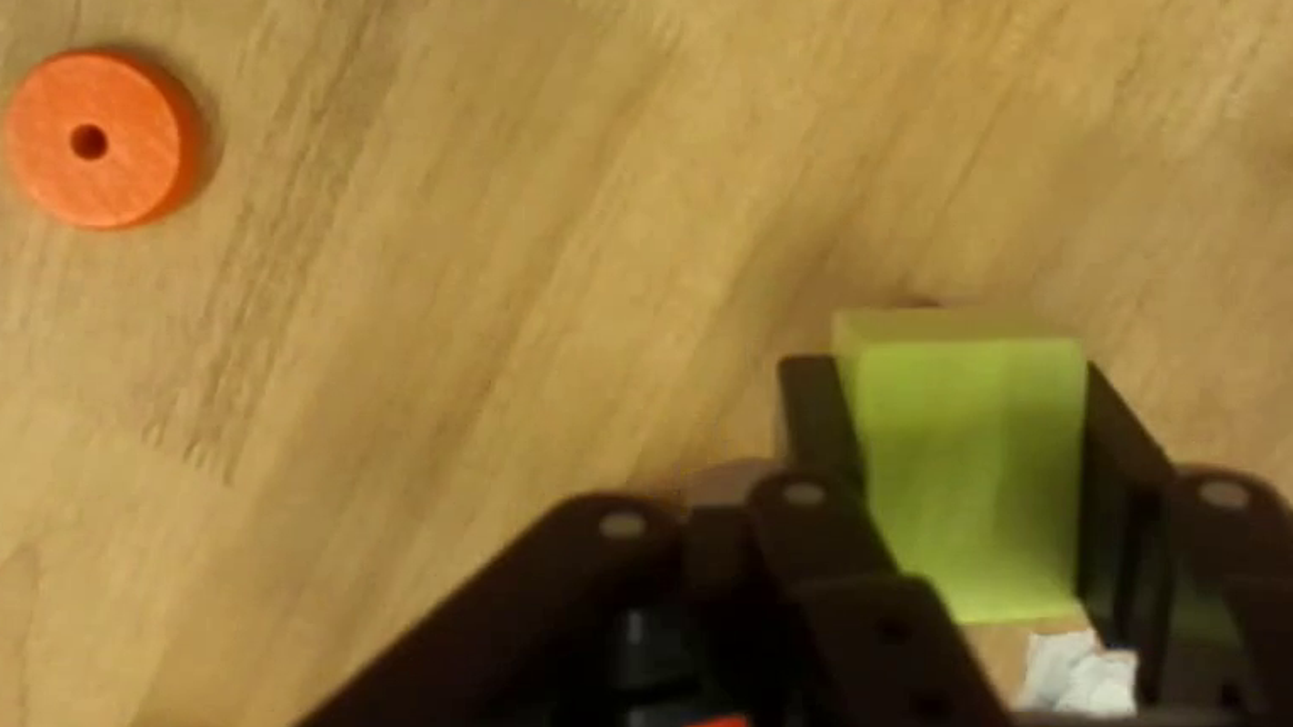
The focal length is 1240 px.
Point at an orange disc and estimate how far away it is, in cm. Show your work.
Position in the image: (102, 117)
Edges: (5, 140), (200, 140)
Size in pixels = 200 − 5 = 195 px
Actual size ≈ 3.8 cm
Distance from the camera = focal length × actual size / size in pixels = 1240 × 3.8 / 195 = 24.2 cm
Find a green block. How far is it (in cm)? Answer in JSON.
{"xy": [958, 379], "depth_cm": 14.8}
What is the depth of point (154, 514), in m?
0.278
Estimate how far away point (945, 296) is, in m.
0.269
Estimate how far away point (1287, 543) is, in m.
0.119
